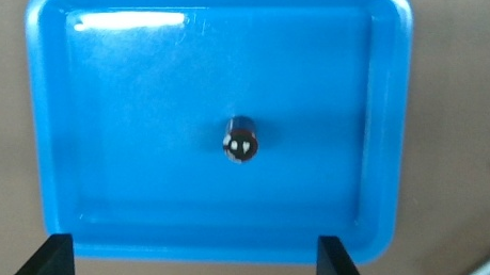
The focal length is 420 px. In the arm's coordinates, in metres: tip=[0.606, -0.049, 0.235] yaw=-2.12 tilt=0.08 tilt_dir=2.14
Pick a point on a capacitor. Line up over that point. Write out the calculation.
Capacitor: pixel (239, 140)
Going straight down, the gripper lands at: (219, 126)
Offset right in the image ≈ 0.019 m
Offset up in the image ≈ 0.000 m
Image right, in the arm's axes = (cos(yaw), sin(yaw)) = (cos(-2.12), sin(-2.12)) = (-0.522, -0.853)
Image up, in the arm's axes = (-sin(yaw), cos(yaw)) = (0.853, -0.522)
Move = offset right × image right + offset up × image up = 0.019 × (-0.522, -0.853) + 0.000 × (0.853, -0.522) = (-0.010, -0.016) m
Goal = tip + move = (0.606, -0.049) + (-0.010, -0.016) = (0.596, -0.065) m
Length of the move = √((-0.010)² + (-0.016)²) = 0.019 m
Lined up before the move (within 0.02 m)? 0.019 < 0.02, so yes
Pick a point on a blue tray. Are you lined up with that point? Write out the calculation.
Blue tray: pixel (48, 110)
Going straight down, the gripper lands at: (219, 126)
Offset right in the image ≈ -0.155 m
Offset up in the image ≈ 0.024 m
Image right, in the arm's axes = (cos(yaw), sin(yaw)) = (cos(-2.12), sin(-2.12)) = (-0.522, -0.853)
Image up, in the arm's axes = (-sin(yaw), cos(yaw)) = (0.853, -0.522)
Move = offset right × image right + offset up × image up = -0.155 × (-0.522, -0.853) + 0.024 × (0.853, -0.522) = (0.101, 0.120) m
Goal = tip + move = (0.606, -0.049) + (0.101, 0.120) = (0.707, 0.071) m
Length of the move = √(0.101² + 0.120²) = 0.157 m
Lined up (within 0.02 m)? 0.157 ≥ 0.02, so no
